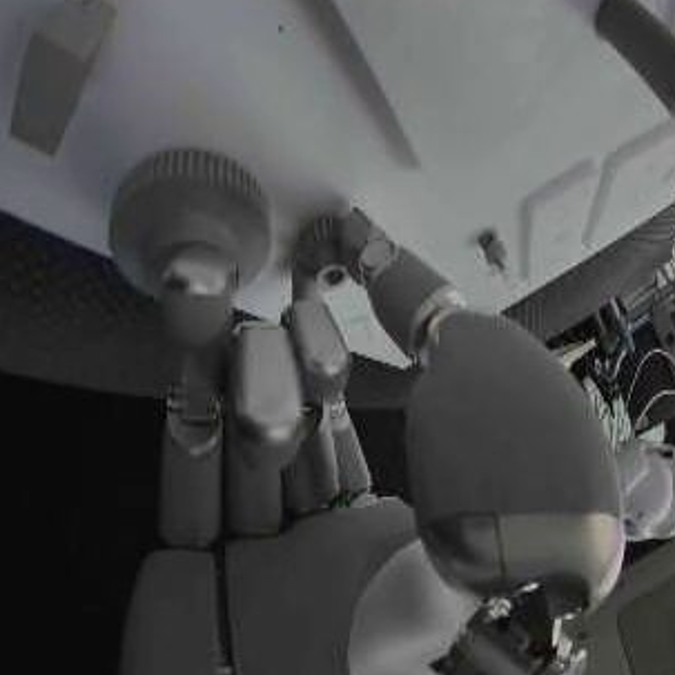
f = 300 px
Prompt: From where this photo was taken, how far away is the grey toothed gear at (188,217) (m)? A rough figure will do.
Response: Roughly 0.09 metres from the viewpoint.

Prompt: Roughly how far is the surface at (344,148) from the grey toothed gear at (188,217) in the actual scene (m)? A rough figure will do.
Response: About 0.06 metres.

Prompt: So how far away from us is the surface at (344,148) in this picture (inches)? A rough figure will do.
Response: 4 inches.

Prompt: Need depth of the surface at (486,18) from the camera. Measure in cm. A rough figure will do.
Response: Roughly 6 centimetres.

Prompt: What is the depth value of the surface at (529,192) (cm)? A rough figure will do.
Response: 14 centimetres from the camera.

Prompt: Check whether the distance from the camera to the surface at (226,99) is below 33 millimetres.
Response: No.

